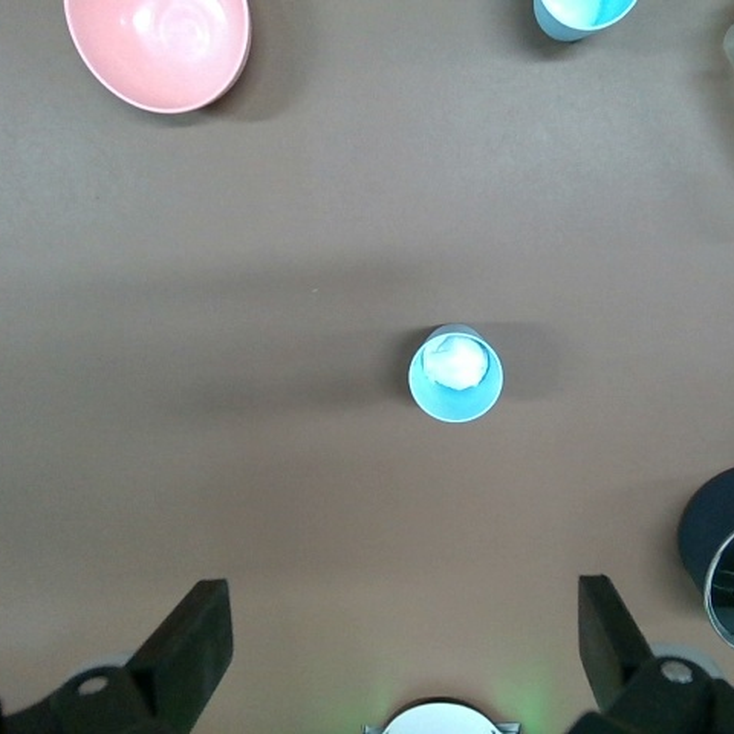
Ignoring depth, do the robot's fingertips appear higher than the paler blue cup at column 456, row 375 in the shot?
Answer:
no
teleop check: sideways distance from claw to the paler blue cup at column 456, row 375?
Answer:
24 millimetres to the right
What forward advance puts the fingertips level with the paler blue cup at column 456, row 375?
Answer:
389 millimetres
